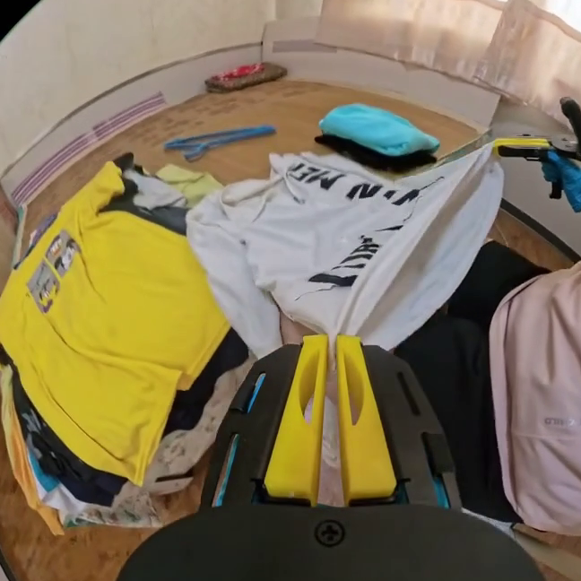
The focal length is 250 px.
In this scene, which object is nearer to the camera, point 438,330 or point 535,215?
point 438,330

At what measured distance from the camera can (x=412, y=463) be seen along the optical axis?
0.053 meters

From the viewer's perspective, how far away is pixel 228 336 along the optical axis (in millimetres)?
403

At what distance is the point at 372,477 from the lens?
5.3 centimetres

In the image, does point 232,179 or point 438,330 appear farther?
point 232,179

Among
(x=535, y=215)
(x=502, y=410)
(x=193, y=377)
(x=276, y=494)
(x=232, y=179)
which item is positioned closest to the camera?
(x=276, y=494)

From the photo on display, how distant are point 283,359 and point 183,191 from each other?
683mm

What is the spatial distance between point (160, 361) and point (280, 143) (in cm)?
77.3

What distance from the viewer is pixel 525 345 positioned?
17.7 centimetres

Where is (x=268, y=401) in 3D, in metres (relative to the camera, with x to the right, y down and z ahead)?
(-0.009, 0.037, 0.082)

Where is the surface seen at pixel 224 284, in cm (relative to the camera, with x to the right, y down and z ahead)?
(-10.3, -1.1, 39.8)

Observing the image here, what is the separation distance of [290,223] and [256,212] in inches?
3.57

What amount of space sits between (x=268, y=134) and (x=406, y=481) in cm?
105.6

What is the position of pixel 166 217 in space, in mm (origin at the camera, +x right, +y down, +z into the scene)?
(-287, -173, 553)

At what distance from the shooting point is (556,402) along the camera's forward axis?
0.386ft

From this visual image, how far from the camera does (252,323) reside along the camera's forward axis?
0.400m

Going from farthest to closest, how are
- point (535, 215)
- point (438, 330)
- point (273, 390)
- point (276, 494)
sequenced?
point (535, 215) → point (438, 330) → point (273, 390) → point (276, 494)

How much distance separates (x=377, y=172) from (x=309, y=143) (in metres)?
0.288

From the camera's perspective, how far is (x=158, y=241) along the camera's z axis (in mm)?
469

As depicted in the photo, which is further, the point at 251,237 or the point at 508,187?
the point at 508,187

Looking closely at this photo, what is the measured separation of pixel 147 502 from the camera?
0.475 meters

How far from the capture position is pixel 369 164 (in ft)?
2.175

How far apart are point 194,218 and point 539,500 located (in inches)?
26.37
